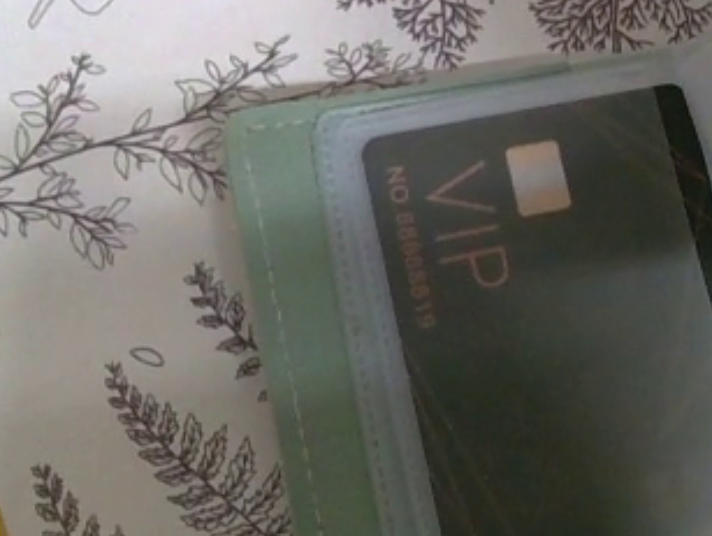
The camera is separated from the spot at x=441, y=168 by 140 mm.
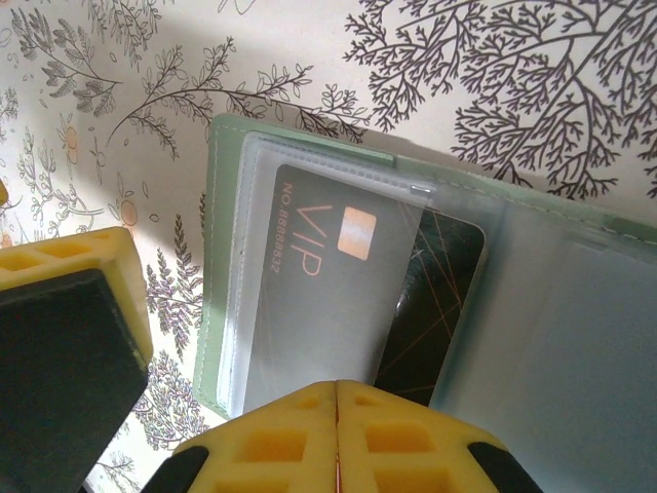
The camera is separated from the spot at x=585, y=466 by 81 mm.
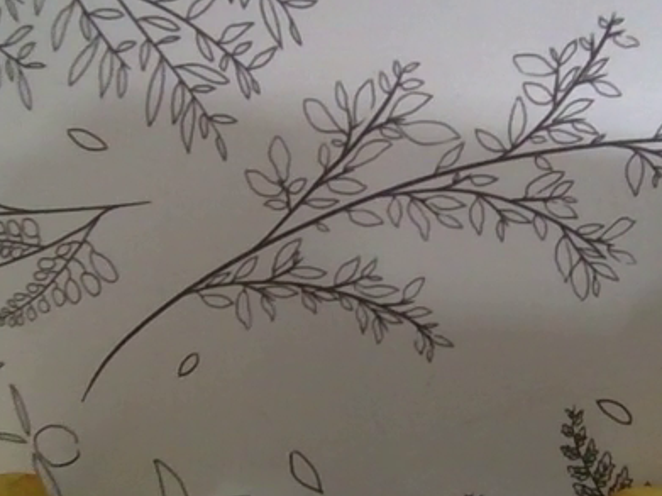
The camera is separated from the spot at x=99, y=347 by 95 mm.
